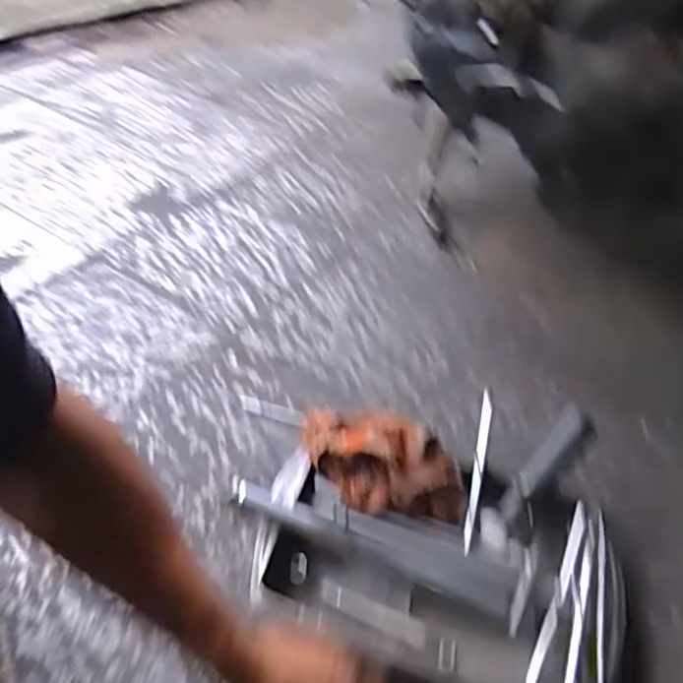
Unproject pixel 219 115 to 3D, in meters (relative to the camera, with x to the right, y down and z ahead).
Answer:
(-0.274, -0.509, 1.408)

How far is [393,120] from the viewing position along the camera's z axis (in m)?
1.42

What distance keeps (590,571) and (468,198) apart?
2.426ft

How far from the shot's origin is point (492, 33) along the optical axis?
0.90 metres

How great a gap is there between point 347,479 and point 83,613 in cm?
29.6

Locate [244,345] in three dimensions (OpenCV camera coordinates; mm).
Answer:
(-141, 6, 909)

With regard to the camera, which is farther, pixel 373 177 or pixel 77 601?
pixel 373 177

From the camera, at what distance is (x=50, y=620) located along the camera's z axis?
1.971 feet

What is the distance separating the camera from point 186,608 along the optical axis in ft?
1.39

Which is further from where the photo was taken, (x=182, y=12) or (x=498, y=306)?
(x=182, y=12)

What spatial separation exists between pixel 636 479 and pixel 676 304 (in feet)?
1.28

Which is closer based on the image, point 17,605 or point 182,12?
point 17,605

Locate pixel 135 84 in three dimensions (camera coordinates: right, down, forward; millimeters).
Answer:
(-490, -612, 1486)

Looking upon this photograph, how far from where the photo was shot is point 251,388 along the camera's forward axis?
0.85 m

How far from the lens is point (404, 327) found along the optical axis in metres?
0.97

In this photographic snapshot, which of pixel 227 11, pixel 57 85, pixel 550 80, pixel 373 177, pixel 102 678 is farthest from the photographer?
pixel 227 11

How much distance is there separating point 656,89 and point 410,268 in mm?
435

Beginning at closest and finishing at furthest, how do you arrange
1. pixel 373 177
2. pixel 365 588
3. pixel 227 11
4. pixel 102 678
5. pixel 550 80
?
pixel 102 678 → pixel 365 588 → pixel 550 80 → pixel 373 177 → pixel 227 11

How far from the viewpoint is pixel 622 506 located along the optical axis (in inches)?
30.12

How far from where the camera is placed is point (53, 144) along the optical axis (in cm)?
125.6

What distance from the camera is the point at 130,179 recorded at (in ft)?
3.88

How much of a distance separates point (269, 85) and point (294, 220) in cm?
57.8

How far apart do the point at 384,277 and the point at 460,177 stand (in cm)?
28.8
